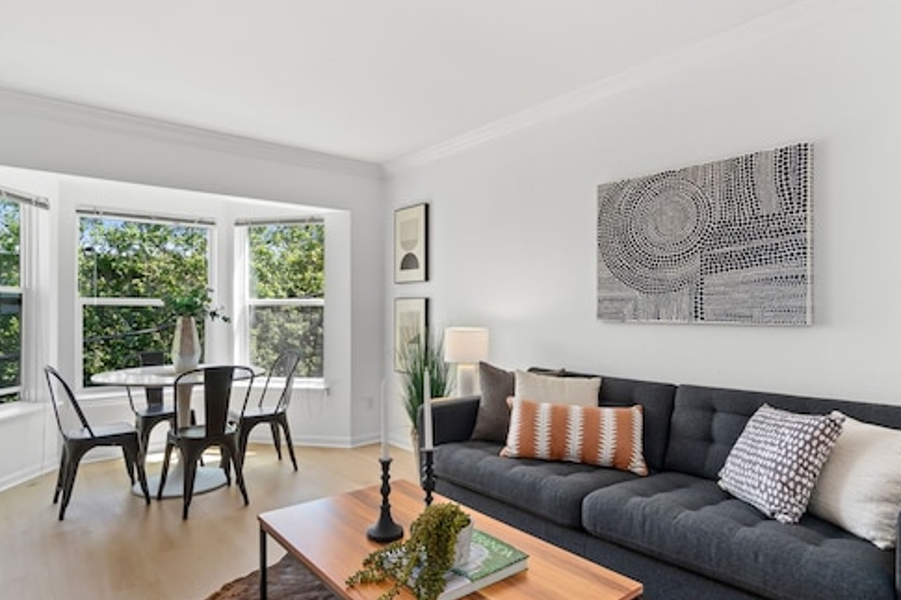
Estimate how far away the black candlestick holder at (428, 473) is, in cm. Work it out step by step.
Edges: (427, 449), (427, 506)
Real span ≈ 18.5 cm
Apparent span = 506 − 449 = 57 px
Focal length ≈ 550 px
Distance = focal length × real span / apparent span = 550 × 18.5 / 57 = 178.5 cm
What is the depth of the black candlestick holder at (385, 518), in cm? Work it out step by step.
Edges: (381, 457), (394, 542)
Real span ≈ 28.3 cm
Apparent span = √((394 − 381)² + (542 − 457)²) = 86 px
Distance = focal length × real span / apparent span = 550 × 28.3 / 86 = 181.0 cm
